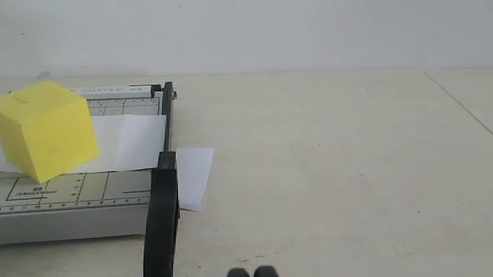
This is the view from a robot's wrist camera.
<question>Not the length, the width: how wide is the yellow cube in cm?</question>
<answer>8.2</answer>
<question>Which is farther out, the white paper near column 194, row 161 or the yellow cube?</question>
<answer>white paper</answer>
